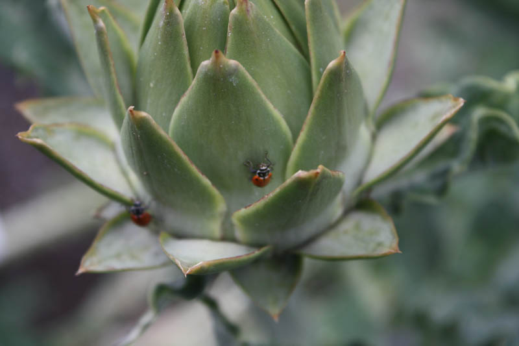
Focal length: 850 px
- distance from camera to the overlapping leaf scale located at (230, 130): 7 inches
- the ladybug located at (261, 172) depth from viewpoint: 7 inches
